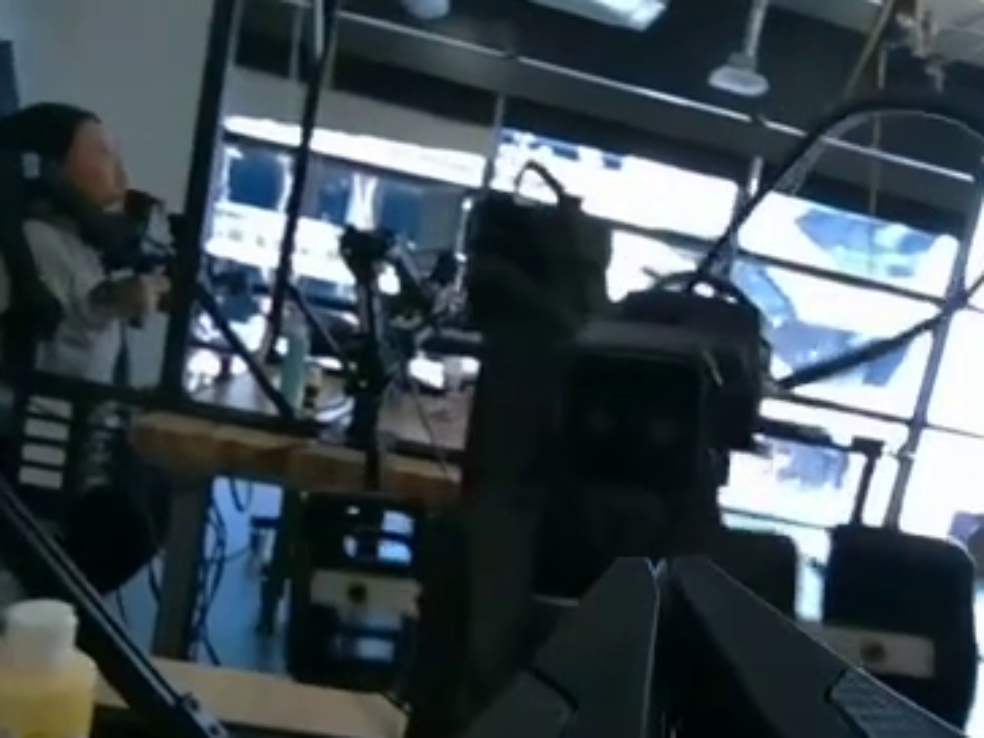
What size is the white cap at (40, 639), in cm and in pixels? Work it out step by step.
Actual span ≈ 3.0 cm
Opposite edges: (40, 601), (40, 669)
Span in the image = 669 − 601 = 68 px
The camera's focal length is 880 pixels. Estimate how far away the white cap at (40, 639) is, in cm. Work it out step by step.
Distance from the camera = focal length × actual span / span in the image = 880 × 3.0 / 68 = 38.8 cm
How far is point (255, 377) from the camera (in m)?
1.819
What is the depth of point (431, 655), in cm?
22.9
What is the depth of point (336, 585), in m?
0.247
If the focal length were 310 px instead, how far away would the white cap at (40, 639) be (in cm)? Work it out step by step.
Distance from the camera = focal length × actual span / span in the image = 310 × 3.0 / 68 = 13.7 cm
